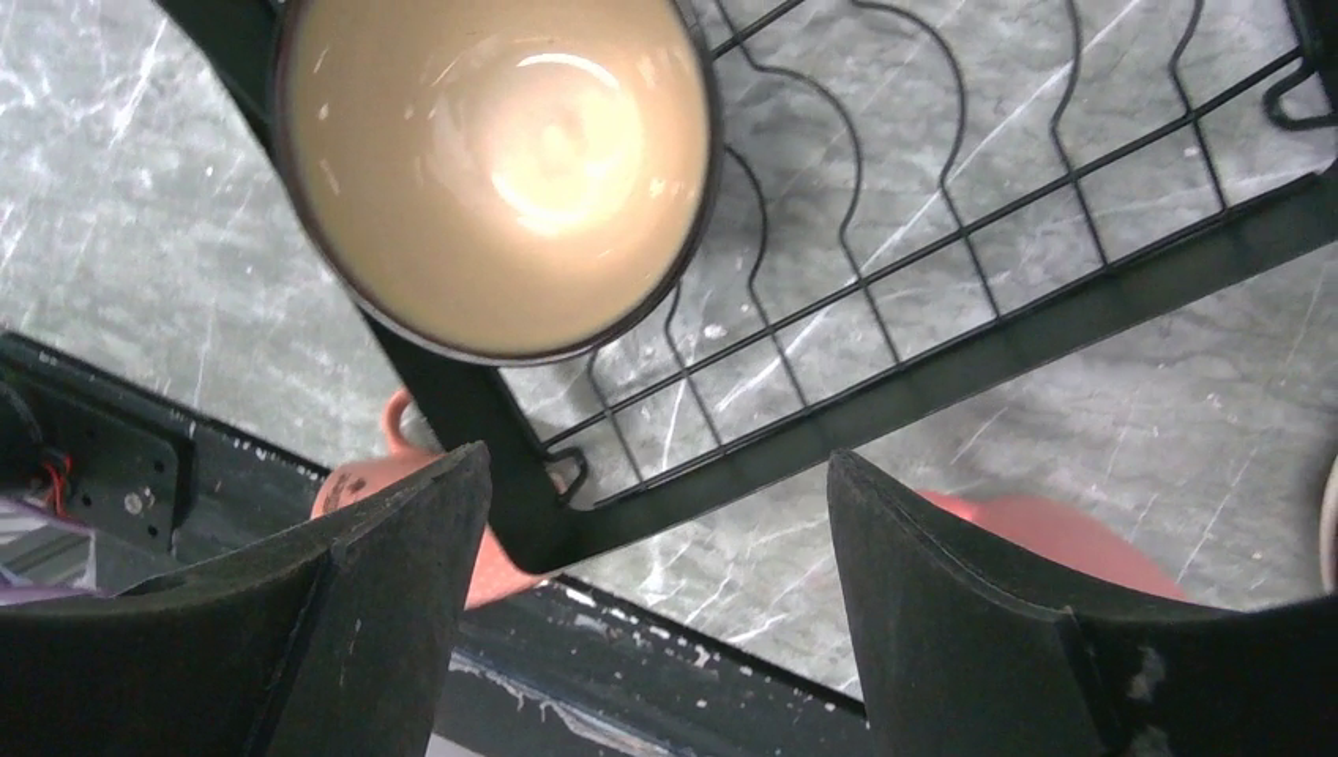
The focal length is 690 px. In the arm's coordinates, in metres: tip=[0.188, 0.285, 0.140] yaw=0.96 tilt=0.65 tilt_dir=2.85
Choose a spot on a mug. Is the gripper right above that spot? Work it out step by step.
Mug: at (508, 579)
Spot straight below the gripper: (745, 340)
Offset right in the image ≈ -0.080 m
Offset up in the image ≈ -0.085 m
Image right, in the arm's axes = (cos(yaw), sin(yaw)) = (cos(0.96), sin(0.96)) = (0.574, 0.819)
Image up, in the arm's axes = (-sin(yaw), cos(yaw)) = (-0.819, 0.574)
Move = offset right * image right + offset up * image up = -0.080 * (0.574, 0.819) + (-0.085) * (-0.819, 0.574) = (0.024, -0.114) m
Target = tip + move = (0.188, 0.285) + (0.024, -0.114) = (0.212, 0.171) m
Distance to move = sqrt(0.024^2 + (-0.114)^2) = 0.116 m
Lined up (within 0.02 m)? 0.116 >= 0.02, so no
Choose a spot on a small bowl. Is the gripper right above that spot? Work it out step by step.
Small bowl: at (499, 130)
Spot straight below the gripper: (745, 340)
Offset right in the image ≈ -0.076 m
Offset up in the image ≈ 0.077 m
Image right, in the arm's axes = (cos(yaw), sin(yaw)) = (cos(0.96), sin(0.96)) = (0.574, 0.819)
Image up, in the arm's axes = (-sin(yaw), cos(yaw)) = (-0.819, 0.574)
Move = offset right * image right + offset up * image up = -0.076 * (0.574, 0.819) + 0.077 * (-0.819, 0.574) = (-0.107, -0.018) m
Target = tip + move = (0.188, 0.285) + (-0.107, -0.018) = (0.081, 0.267) m
Distance to move = sqrt((-0.107)^2 + (-0.018)^2) = 0.109 m
Lined up (within 0.02 m)? 0.109 >= 0.02, so no
